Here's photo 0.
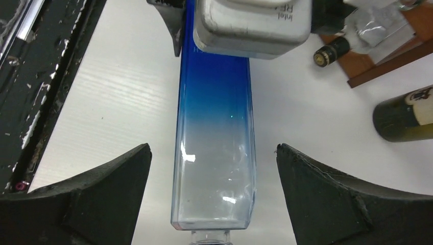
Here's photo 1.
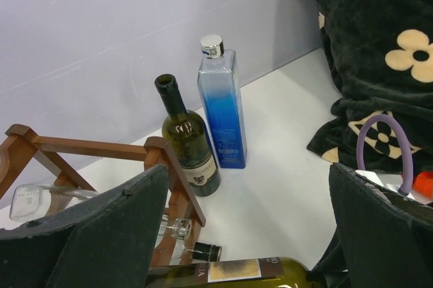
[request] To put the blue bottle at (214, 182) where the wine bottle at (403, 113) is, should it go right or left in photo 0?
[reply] Right
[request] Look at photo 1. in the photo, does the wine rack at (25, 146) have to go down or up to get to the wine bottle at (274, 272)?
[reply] Down
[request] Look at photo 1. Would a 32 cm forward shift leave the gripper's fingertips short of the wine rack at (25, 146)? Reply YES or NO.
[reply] NO
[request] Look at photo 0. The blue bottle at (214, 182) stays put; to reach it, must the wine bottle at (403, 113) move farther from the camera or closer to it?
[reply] Closer
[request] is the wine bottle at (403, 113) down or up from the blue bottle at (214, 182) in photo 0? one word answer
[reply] Up
